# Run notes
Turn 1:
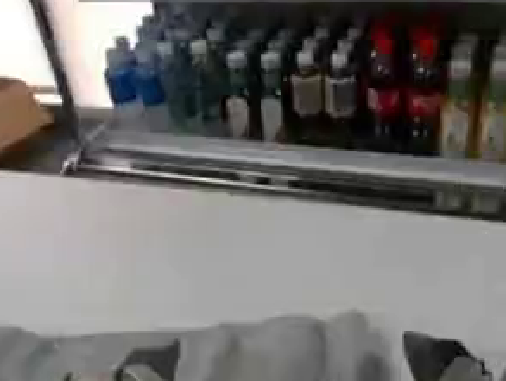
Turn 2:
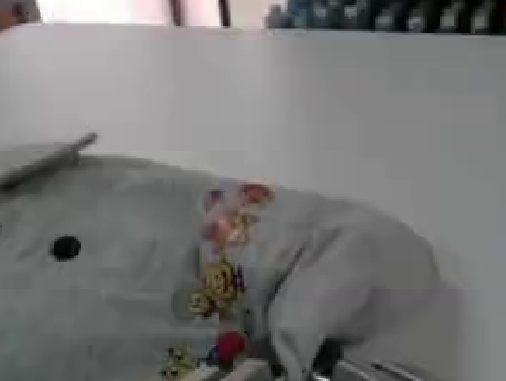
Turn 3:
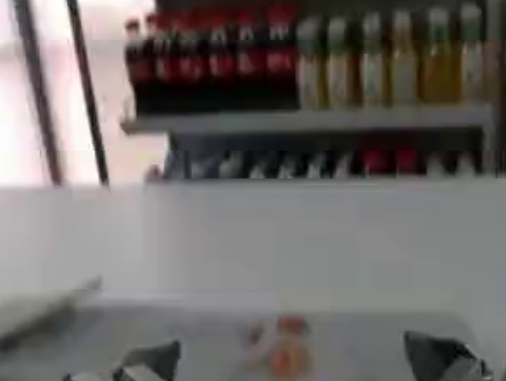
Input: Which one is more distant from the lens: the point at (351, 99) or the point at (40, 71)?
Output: point at (40, 71)
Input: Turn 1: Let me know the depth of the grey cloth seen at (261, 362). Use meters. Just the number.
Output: 0.234
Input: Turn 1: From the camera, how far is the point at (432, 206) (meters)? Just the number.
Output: 1.051
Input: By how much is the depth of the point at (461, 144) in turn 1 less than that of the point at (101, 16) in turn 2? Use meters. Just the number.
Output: 1.523
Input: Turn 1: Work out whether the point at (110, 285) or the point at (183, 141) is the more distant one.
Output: point at (183, 141)
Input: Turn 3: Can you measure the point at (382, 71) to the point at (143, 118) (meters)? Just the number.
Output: 0.602
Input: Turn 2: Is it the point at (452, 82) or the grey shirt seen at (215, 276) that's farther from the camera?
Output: point at (452, 82)
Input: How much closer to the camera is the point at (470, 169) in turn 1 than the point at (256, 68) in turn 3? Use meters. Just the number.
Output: 0.328
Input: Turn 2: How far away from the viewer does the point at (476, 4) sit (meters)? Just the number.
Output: 1.339
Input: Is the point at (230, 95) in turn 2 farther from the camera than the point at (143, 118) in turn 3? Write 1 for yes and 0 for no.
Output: 0
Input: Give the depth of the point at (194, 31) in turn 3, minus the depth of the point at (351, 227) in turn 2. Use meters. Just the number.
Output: 1.128
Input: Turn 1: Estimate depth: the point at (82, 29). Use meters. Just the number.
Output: 2.070
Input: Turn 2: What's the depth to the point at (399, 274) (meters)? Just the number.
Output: 0.250
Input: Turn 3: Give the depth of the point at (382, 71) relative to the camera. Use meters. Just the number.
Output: 1.276
